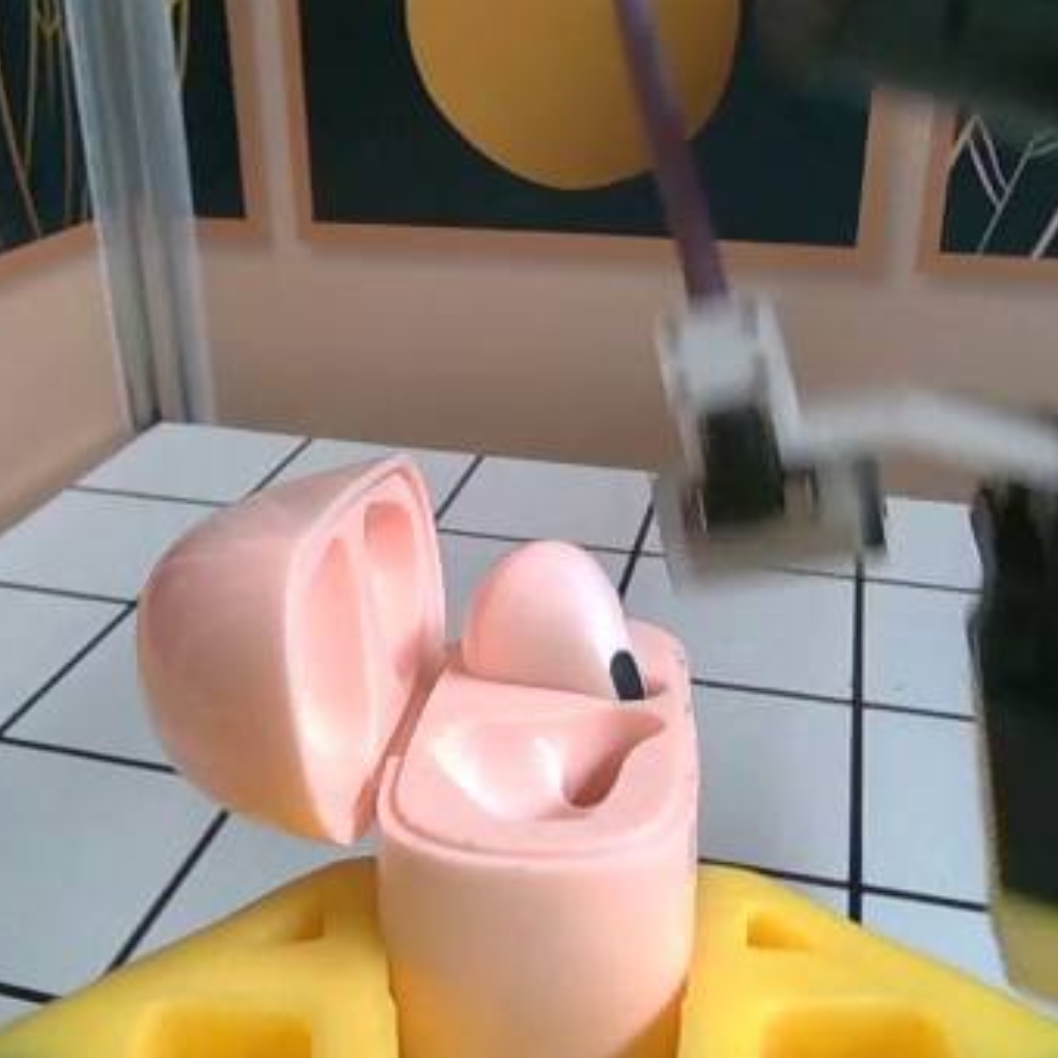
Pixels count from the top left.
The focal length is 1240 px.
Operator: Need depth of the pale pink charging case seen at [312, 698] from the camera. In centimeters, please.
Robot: 8.2 cm or so.
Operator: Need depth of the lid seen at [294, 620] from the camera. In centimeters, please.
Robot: 8.0 cm or so.
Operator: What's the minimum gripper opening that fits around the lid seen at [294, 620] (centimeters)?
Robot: That'd be about 2.3 cm.
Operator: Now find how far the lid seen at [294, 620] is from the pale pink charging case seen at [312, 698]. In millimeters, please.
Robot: Just about 6 mm.
